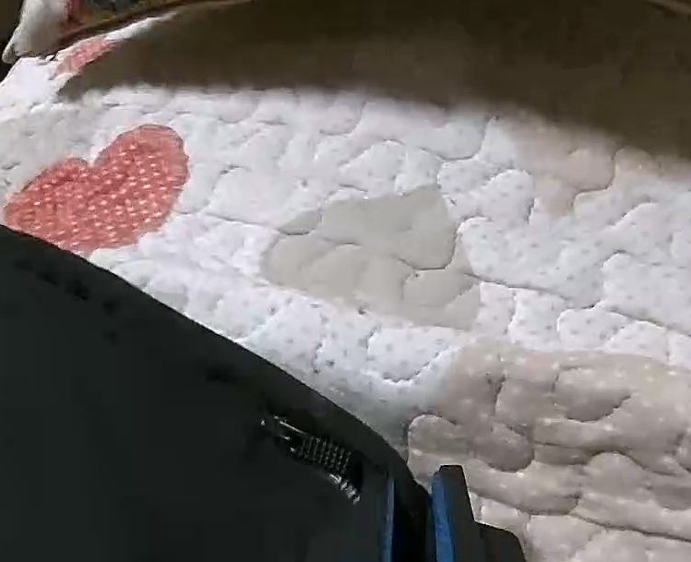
If I'm looking through this camera, how far away is the spot at pixel 117,500? (in centimeters) 13.3
If I'm looking through this camera, how far away is the spot at pixel 5,503? (in centimeters) 13.5
If I'm looking through this camera, how far away is the spot at pixel 663,412? (in centimeters) 11.0
If I'm looking through this camera, how far away is the spot at pixel 473,253? (in centimeters) 16.0
